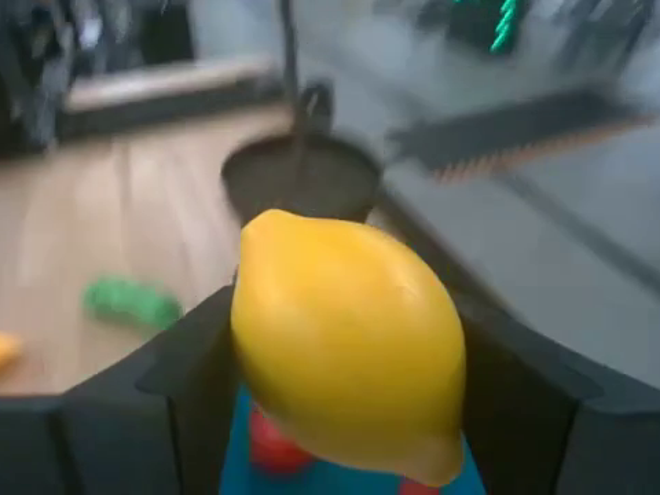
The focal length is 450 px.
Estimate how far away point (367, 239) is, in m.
0.088
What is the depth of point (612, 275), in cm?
158.8
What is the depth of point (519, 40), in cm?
328.5
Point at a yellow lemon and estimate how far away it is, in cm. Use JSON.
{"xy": [348, 343], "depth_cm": 7.8}
